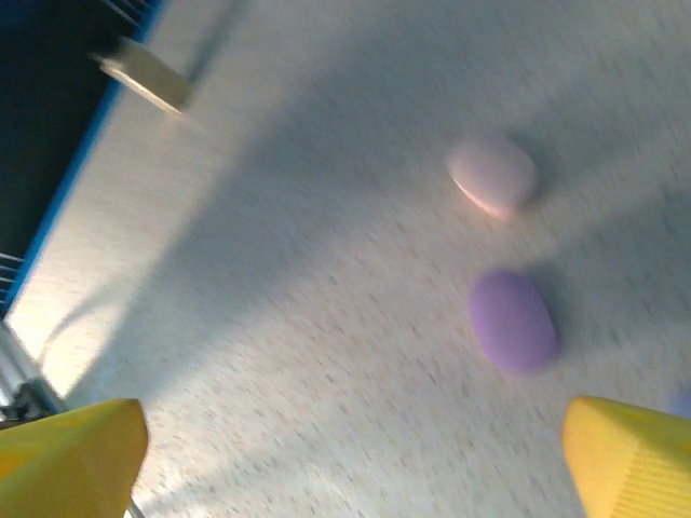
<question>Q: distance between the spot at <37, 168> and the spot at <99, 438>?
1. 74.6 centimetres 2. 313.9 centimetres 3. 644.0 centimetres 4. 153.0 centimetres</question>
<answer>1</answer>
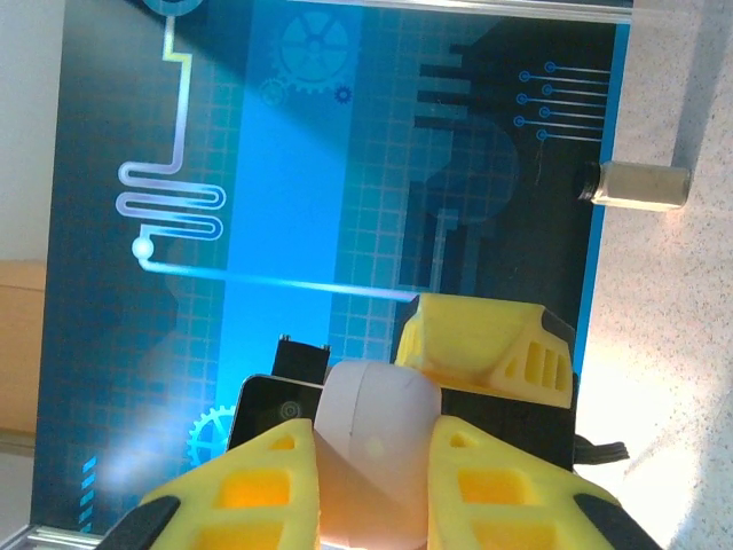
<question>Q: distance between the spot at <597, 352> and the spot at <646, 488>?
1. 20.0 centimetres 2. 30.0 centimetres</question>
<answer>1</answer>
